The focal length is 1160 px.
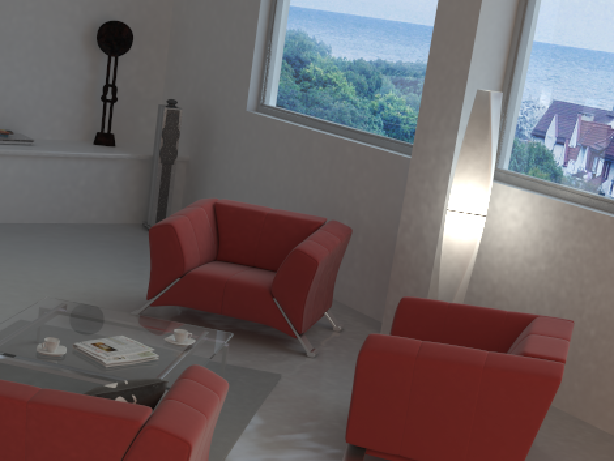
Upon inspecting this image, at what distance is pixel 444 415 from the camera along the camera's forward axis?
548cm

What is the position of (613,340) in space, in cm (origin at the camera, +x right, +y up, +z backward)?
(173, -63, -680)

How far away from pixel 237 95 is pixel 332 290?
265 cm

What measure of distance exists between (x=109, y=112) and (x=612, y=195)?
536 cm

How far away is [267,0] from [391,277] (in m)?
2.96

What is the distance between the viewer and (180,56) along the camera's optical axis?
1084 cm

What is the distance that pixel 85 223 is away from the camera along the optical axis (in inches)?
405

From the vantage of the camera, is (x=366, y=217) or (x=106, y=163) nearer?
(x=366, y=217)

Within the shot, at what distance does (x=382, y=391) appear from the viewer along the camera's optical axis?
5.53m

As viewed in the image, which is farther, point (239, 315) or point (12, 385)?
point (239, 315)

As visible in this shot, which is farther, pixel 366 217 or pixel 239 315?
pixel 366 217

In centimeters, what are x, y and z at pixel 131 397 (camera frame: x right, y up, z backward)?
(-66, -63, -428)

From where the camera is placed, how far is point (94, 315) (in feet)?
21.5

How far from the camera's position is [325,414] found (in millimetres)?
6384

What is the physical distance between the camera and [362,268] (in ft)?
28.4

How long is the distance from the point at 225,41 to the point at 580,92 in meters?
3.90

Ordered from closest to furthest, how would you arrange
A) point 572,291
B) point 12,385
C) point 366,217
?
point 12,385 → point 572,291 → point 366,217

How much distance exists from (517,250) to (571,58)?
1192mm

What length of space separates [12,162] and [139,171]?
4.03ft

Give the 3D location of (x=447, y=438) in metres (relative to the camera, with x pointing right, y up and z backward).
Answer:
(0.66, -0.98, -5.50)

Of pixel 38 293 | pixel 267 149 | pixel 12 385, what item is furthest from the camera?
pixel 267 149

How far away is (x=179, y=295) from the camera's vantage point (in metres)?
7.50

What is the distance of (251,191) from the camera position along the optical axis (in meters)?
9.86
